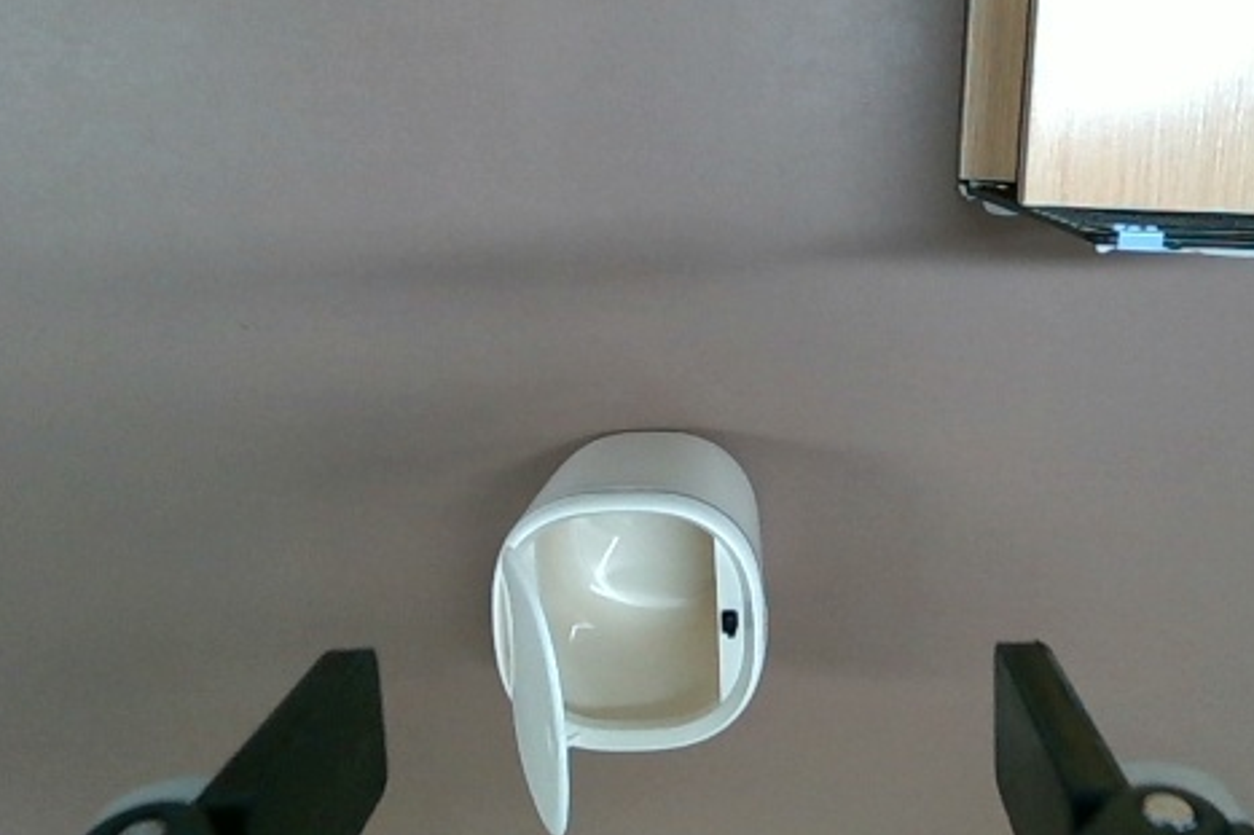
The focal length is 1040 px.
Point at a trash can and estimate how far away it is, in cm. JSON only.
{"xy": [645, 613], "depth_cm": 61.7}
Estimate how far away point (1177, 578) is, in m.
0.624
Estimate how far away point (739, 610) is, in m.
0.501
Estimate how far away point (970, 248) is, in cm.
59.2
